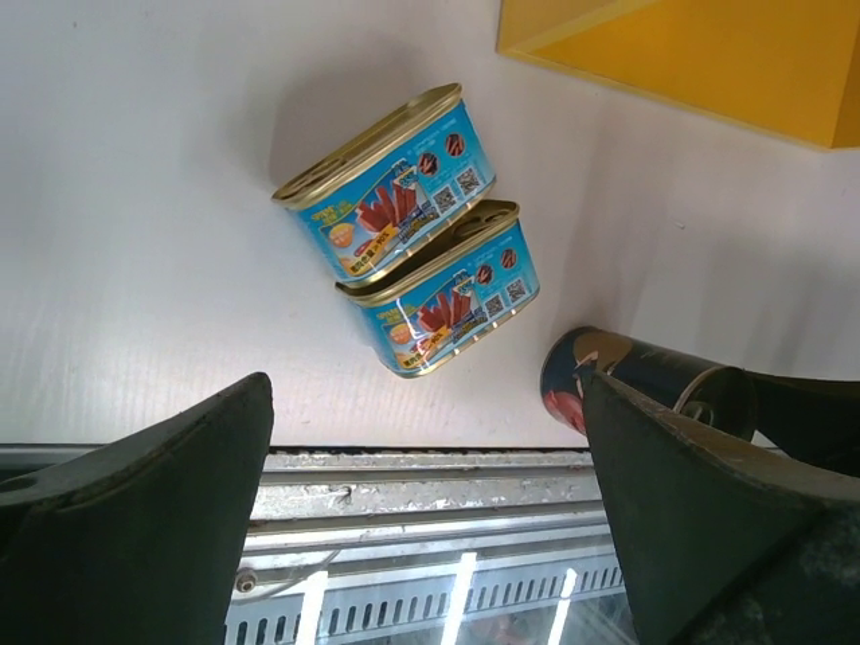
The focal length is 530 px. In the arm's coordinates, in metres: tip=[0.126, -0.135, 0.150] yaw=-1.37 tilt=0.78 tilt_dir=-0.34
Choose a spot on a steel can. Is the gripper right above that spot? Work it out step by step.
Steel can: at (470, 278)
Where the gripper would land: (304, 304)
Gap right in the image ≈ 0.070 m
Gap up in the image ≈ 0.015 m
Image right, in the arm's axes = (cos(yaw), sin(yaw)) = (cos(-1.37), sin(-1.37)) = (0.199, -0.980)
Image up, in the arm's axes = (-sin(yaw), cos(yaw)) = (0.980, 0.199)
Move = gap right · image right + gap up · image up = 0.070 · (0.199, -0.980) + 0.015 · (0.980, 0.199) = (0.029, -0.066) m
New position = tip + move = (0.126, -0.135) + (0.029, -0.066) = (0.155, -0.201) m
Distance to move = √(0.029² + (-0.066)²) = 0.072 m
Lined up (within 0.02 m)? 0.072 ≥ 0.02, so no
